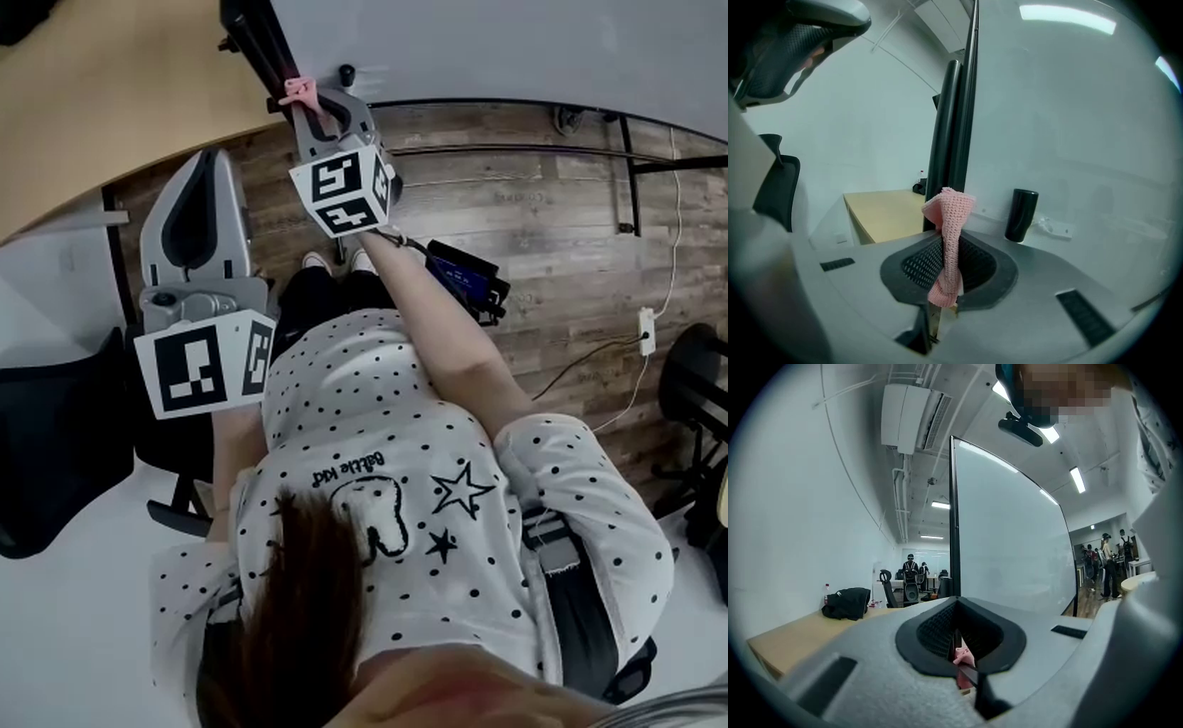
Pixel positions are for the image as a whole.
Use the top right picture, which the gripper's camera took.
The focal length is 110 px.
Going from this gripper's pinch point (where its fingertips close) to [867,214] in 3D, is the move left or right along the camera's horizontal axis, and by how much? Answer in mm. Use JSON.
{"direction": "left", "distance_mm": 414}

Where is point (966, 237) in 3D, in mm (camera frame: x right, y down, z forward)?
(11, 50, 85)

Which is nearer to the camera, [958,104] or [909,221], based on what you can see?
[958,104]

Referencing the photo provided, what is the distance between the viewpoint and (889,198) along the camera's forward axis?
730 millimetres

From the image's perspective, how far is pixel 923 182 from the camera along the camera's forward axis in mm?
1143

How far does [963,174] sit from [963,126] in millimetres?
46

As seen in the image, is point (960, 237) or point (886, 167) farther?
point (886, 167)

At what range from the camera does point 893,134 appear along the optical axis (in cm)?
93.1

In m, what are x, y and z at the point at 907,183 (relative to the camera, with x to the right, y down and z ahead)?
(-0.523, 0.057, 1.164)

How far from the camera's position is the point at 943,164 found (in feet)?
0.327

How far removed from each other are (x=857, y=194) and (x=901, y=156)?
557 millimetres

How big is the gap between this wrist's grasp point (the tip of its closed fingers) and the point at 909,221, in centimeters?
42.3

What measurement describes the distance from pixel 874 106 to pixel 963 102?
1.079 m

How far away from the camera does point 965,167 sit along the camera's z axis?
0.330 ft

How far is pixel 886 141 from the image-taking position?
87.7cm

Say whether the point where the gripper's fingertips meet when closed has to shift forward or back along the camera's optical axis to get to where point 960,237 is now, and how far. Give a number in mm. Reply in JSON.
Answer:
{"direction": "back", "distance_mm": 18}

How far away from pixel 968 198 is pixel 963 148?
46mm

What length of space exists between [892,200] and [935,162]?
74.9 centimetres

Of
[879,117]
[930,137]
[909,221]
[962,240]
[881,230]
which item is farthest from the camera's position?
[930,137]

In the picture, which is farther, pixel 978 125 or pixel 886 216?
pixel 886 216

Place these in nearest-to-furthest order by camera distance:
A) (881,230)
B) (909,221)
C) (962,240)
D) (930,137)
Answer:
(962,240)
(881,230)
(909,221)
(930,137)

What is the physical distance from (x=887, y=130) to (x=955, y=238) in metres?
1.115

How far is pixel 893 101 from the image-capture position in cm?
84.4

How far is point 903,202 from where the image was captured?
70.5 cm

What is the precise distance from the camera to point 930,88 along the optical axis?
3.940 ft

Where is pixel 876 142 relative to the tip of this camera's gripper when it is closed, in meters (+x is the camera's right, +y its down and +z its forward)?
(-0.668, -0.367, 0.698)

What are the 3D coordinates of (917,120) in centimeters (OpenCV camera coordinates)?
(-42.5, -69.0, 114.3)
